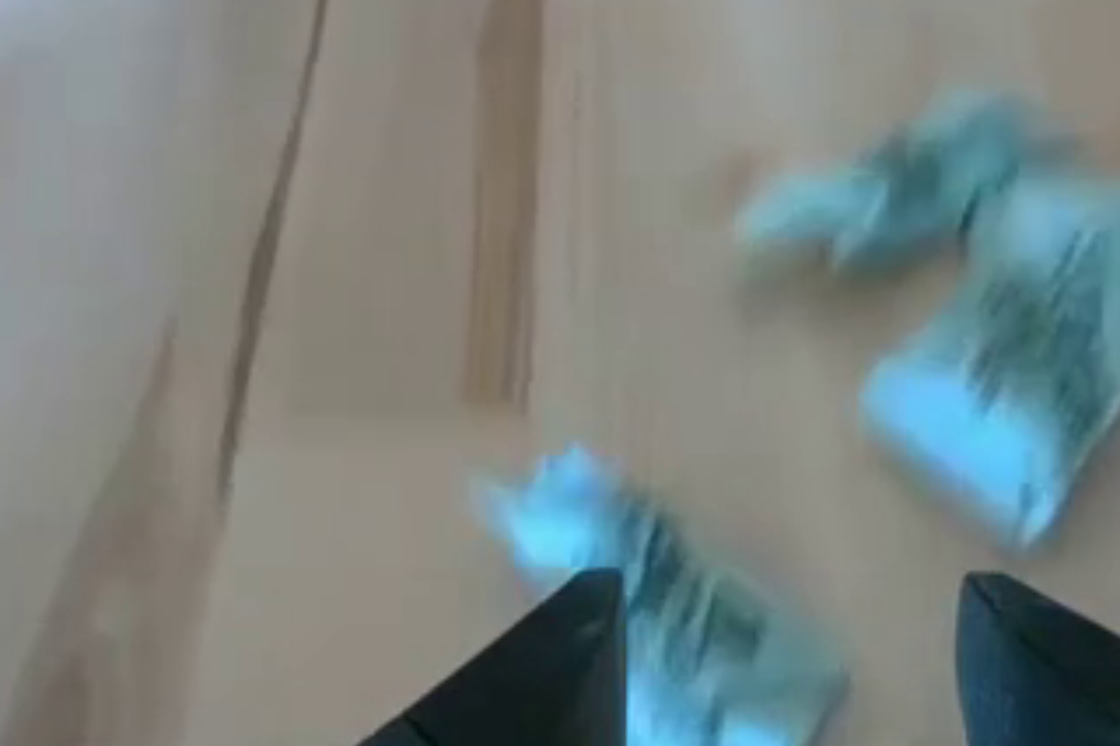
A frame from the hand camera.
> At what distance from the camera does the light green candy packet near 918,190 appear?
16.9 centimeters.
